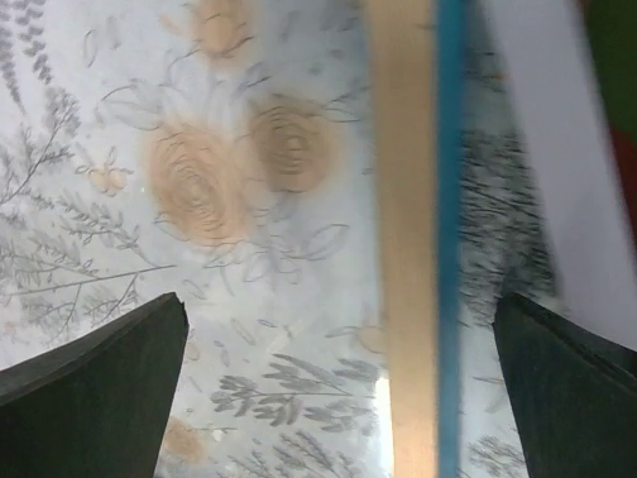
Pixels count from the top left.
What is the true 3D distance from the spot at <139, 269> to the spot at <391, 444>?
Answer: 11.8 centimeters.
Would you say the spot at <442, 122> or the spot at <391, 444> is farther from the camera?
Answer: The spot at <391, 444>.
Which is further off, the spot at <139, 269> or the spot at <636, 324>?
Answer: The spot at <139, 269>.
